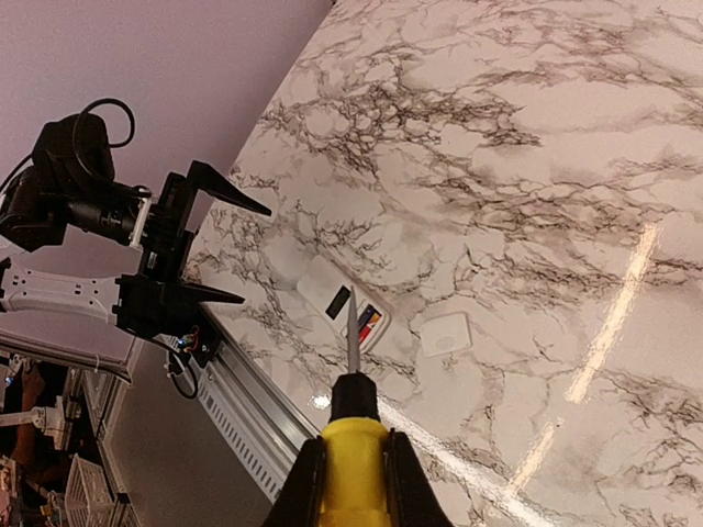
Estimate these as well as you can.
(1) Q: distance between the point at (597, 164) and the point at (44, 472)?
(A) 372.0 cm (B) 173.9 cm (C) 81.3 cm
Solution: (A)
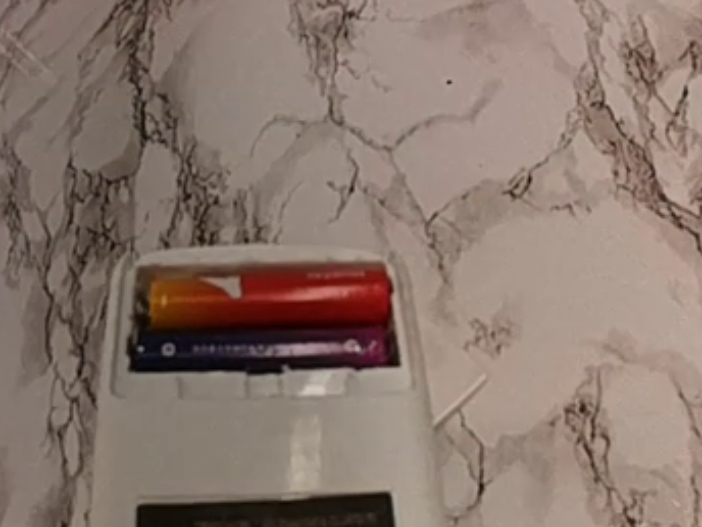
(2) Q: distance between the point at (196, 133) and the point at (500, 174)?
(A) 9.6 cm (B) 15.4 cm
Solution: (B)
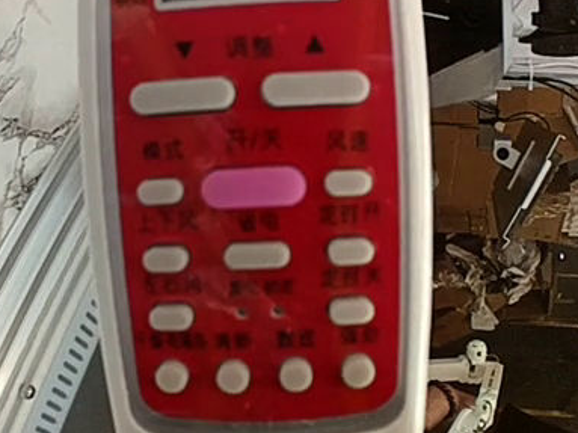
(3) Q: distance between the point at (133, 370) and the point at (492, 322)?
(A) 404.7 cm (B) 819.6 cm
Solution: (A)
